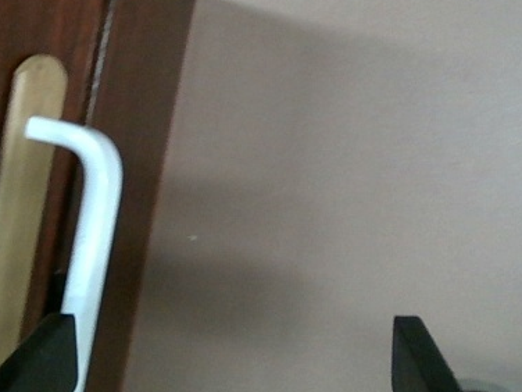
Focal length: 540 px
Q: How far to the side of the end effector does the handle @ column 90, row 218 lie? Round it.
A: The horizontal offset in the image from the tool tip to the handle @ column 90, row 218 is 5 cm left.
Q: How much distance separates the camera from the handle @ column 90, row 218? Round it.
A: The handle @ column 90, row 218 is at a depth of 17 cm.
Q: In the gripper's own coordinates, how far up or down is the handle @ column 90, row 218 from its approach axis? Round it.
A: Seen from the wrist camera, the handle @ column 90, row 218 sits off the gripper axis vertically, at 4 cm up.
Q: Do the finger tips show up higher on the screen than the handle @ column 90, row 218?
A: No.
